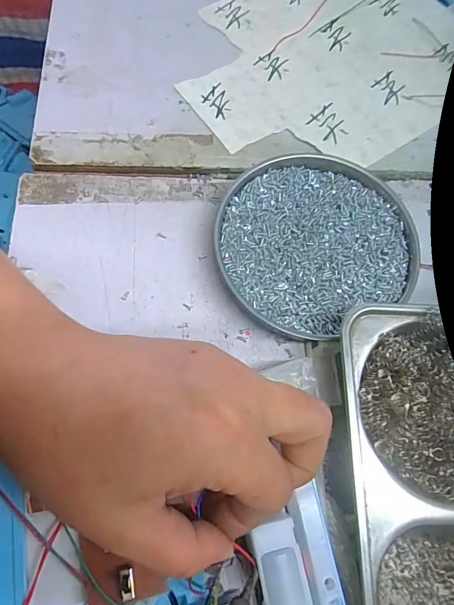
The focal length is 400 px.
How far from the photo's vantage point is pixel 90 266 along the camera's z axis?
28.1 centimetres

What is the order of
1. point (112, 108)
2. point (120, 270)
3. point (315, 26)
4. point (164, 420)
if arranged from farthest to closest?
point (315, 26)
point (112, 108)
point (120, 270)
point (164, 420)

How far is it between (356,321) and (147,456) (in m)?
0.15

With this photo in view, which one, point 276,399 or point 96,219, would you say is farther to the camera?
point 96,219

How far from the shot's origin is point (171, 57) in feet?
1.09

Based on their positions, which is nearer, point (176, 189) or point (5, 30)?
point (176, 189)

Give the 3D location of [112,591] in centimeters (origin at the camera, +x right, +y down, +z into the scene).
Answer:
(-5.1, 12.8, 17.5)

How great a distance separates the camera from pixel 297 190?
0.29 m

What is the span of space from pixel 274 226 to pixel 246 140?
7.7cm

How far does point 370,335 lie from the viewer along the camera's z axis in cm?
22.9

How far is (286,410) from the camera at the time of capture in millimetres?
158

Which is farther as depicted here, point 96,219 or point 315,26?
point 315,26

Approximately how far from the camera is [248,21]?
0.36m

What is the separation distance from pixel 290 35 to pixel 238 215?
0.654 feet

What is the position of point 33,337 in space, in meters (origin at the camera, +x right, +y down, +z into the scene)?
(-0.071, 0.013, 0.146)

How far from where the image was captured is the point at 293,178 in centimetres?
29.2

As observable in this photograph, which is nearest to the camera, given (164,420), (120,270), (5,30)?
(164,420)

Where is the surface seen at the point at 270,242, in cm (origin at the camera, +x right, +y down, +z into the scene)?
(3.1, -4.3, 28.1)

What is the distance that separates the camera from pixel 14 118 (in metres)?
1.00

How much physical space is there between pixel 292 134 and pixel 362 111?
68mm

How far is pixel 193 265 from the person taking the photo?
27.9 cm

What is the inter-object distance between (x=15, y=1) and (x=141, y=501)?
116.3 cm

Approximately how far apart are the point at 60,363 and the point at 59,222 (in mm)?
176
